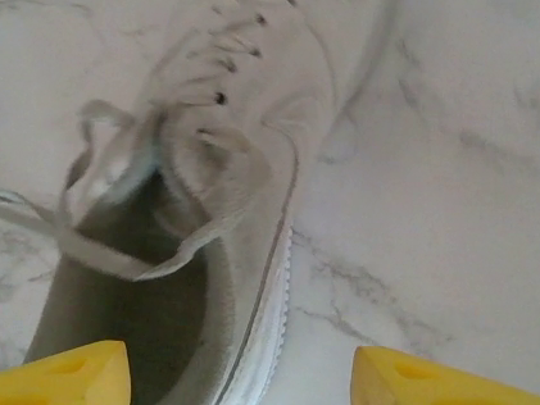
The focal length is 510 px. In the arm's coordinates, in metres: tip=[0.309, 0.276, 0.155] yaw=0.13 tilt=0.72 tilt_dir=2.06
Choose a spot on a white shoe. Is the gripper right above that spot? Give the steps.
White shoe: pixel (175, 268)
Going straight down, the gripper lands at: (336, 328)
Error right in the image ≈ -0.034 m
Error up in the image ≈ 0.021 m
Image right, in the arm's axes = (cos(yaw), sin(yaw)) = (cos(0.13), sin(0.13)) = (0.992, 0.130)
Image up, in the arm's axes = (-sin(yaw), cos(yaw)) = (-0.130, 0.992)
Move = error right × image right + error up × image up = -0.034 × (0.992, 0.130) + 0.021 × (-0.130, 0.992) = (-0.036, 0.016) m
Goal = tip + move = (0.309, 0.276) + (-0.036, 0.016) = (0.273, 0.292) m
Length of the move = √((-0.036)² + 0.016²) = 0.039 m
Lined up (within 0.02 m)? 0.039 ≥ 0.02, so no
